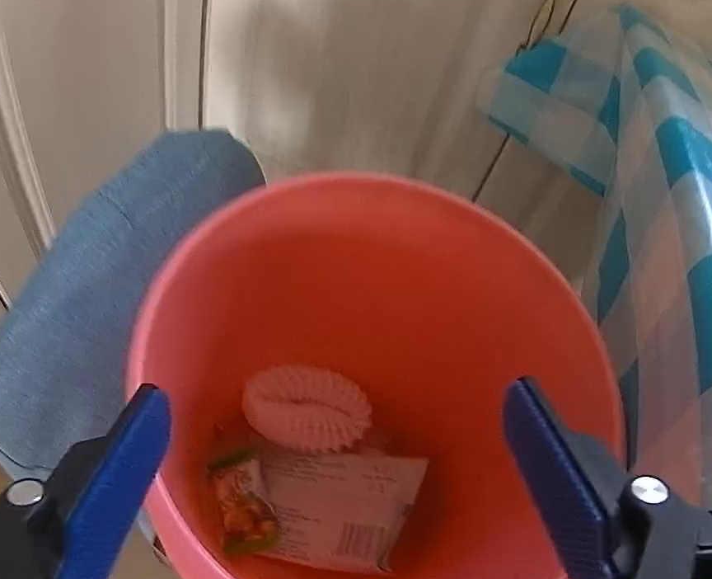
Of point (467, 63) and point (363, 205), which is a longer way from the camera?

Point (467, 63).

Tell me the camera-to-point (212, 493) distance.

13.7 inches.

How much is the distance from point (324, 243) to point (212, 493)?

8.5 inches.

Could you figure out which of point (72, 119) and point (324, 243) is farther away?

Point (72, 119).

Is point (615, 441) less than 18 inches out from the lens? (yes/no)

Yes.

